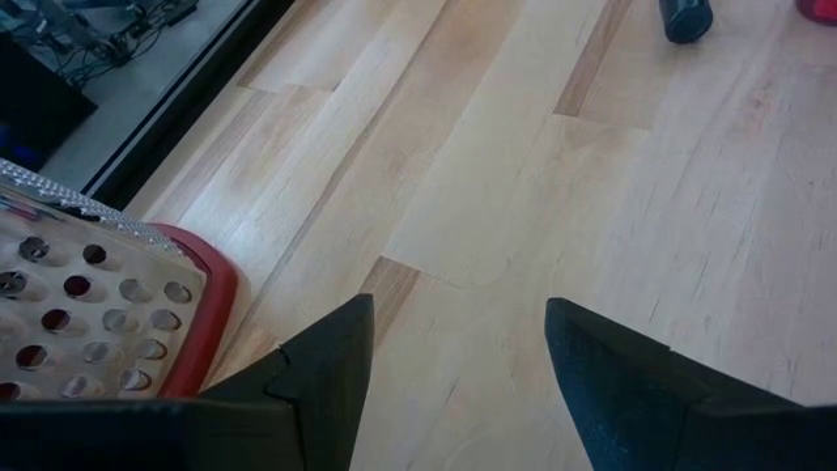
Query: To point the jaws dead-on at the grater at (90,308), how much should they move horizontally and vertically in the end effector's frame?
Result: Go 5.2 inches left and 0.8 inches down.
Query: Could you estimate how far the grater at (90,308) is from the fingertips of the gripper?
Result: About 5.4 inches straight-line.
